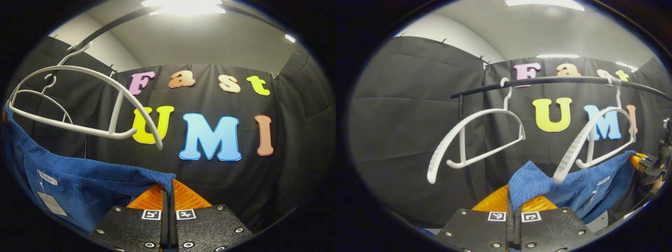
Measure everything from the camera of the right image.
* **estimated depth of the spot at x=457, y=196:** 75.6 centimetres
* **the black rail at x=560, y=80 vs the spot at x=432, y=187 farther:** the spot at x=432, y=187
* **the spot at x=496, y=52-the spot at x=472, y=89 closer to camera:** the spot at x=472, y=89
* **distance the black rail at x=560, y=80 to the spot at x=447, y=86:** 89.7 centimetres
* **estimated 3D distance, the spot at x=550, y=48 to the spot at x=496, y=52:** 141.5 centimetres
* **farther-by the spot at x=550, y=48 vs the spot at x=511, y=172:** 113.1 centimetres
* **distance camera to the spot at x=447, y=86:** 81.4 centimetres
